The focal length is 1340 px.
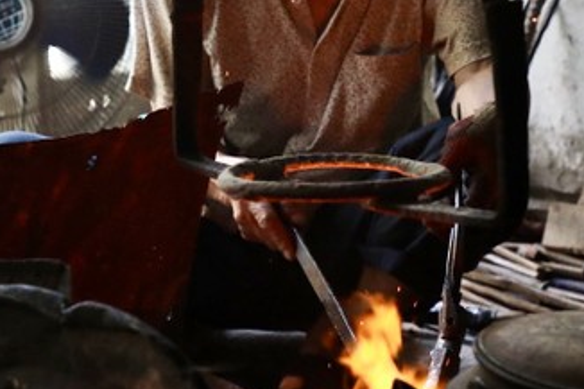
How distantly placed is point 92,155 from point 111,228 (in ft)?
0.59

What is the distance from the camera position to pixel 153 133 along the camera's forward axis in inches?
102

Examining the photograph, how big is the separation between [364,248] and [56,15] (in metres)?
1.81

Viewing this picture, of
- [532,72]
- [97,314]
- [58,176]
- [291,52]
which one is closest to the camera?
[97,314]

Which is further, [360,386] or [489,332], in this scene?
[360,386]

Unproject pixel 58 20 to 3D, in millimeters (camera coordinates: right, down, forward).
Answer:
(-858, -638, 4872)

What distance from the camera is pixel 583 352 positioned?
69.7 inches

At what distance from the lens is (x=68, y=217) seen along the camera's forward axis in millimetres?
2506

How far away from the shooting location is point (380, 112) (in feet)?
12.0

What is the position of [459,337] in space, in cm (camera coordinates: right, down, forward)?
(33, 28, 264)

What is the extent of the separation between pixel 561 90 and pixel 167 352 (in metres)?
4.60

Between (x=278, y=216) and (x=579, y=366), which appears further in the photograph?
(x=278, y=216)

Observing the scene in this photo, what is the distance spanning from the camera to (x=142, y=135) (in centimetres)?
258

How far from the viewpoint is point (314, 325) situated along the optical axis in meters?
3.57

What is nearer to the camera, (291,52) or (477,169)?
(477,169)

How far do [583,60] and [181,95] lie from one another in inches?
156

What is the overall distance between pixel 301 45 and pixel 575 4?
2494 mm

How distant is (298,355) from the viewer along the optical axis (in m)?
3.24

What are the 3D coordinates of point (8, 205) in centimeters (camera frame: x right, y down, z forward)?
(-51, 2, 238)

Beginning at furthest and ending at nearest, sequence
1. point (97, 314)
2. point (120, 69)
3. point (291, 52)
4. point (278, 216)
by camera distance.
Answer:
1. point (120, 69)
2. point (291, 52)
3. point (278, 216)
4. point (97, 314)

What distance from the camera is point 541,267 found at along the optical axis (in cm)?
516

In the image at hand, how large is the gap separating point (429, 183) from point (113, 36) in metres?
3.41

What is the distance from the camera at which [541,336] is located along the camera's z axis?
72.8 inches
